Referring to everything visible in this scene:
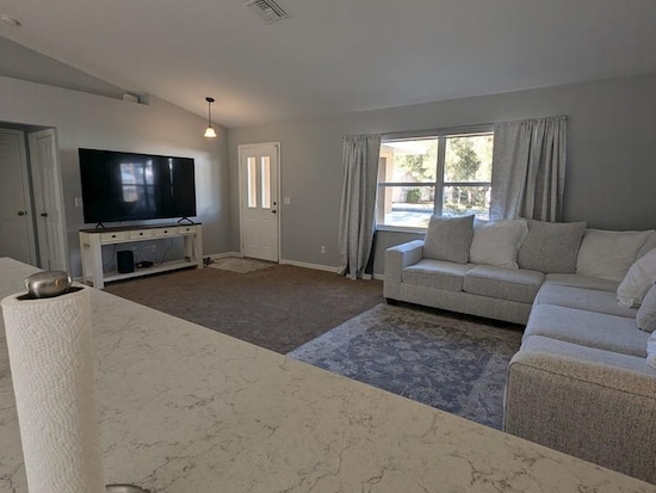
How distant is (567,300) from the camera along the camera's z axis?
248 cm

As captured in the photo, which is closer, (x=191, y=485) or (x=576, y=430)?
(x=191, y=485)

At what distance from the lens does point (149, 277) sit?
493 cm

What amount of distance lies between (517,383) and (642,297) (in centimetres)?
171

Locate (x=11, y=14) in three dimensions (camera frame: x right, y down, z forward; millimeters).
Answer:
(-3260, -2382, 3463)

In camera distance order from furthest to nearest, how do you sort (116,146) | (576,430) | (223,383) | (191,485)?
(116,146), (576,430), (223,383), (191,485)

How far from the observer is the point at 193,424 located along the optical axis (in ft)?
2.04

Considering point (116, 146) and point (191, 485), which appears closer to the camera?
point (191, 485)

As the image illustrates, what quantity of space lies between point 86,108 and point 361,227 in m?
3.94

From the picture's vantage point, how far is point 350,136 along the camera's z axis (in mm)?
4909

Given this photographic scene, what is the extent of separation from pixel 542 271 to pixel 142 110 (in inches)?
217

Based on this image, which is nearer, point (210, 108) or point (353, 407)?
point (353, 407)

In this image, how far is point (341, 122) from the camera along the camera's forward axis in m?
4.99

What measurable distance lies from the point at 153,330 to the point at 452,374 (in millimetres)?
2066

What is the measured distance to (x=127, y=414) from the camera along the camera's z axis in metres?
0.64

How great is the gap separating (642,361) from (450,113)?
10.9ft

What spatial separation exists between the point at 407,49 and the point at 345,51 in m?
0.61

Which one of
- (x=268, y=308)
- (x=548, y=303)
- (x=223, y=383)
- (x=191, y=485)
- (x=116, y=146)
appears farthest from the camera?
(x=116, y=146)

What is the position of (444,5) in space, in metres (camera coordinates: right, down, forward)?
(0.88, -1.84, 2.64)

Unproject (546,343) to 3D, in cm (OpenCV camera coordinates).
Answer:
(111, 49, 180)

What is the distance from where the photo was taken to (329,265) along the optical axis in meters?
5.42

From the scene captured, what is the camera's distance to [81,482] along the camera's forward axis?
36cm

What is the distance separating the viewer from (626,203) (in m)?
3.45
